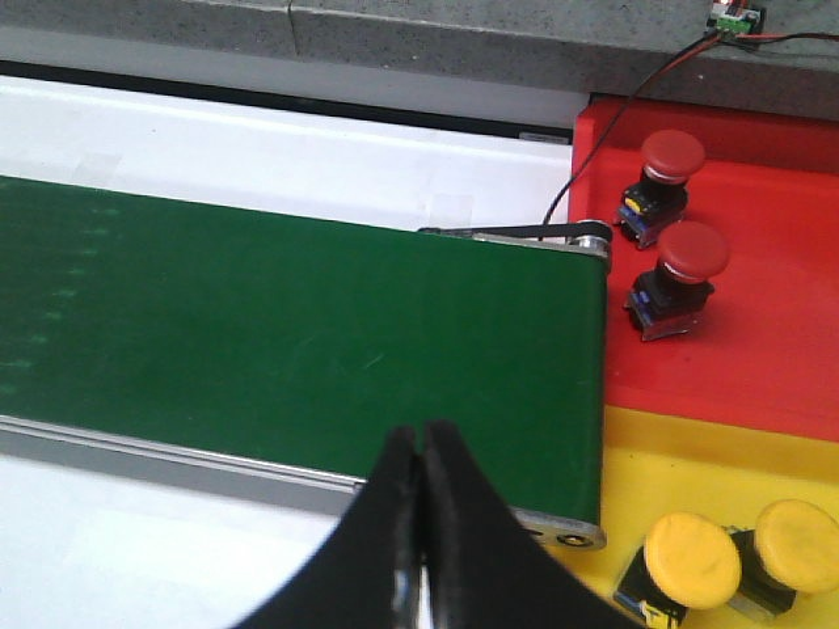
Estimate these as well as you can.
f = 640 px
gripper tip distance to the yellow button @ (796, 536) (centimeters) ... 23.0
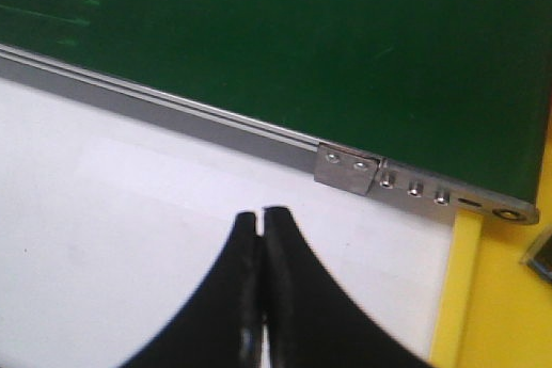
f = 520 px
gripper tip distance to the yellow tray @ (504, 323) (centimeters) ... 24.9
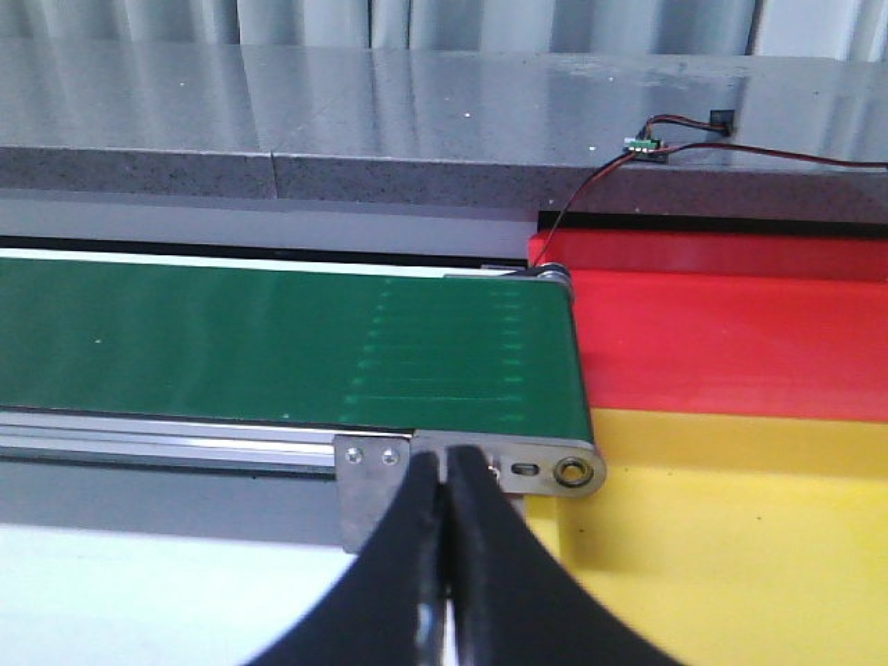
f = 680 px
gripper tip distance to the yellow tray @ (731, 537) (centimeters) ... 25.9
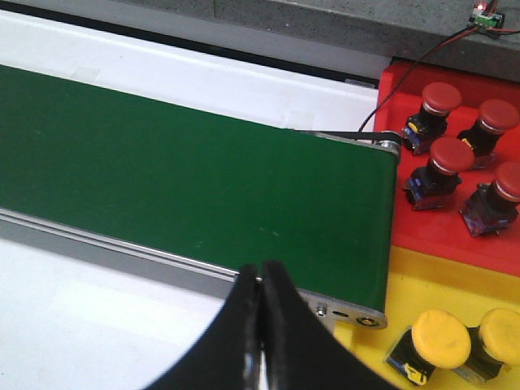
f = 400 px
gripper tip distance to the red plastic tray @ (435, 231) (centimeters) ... 33.1
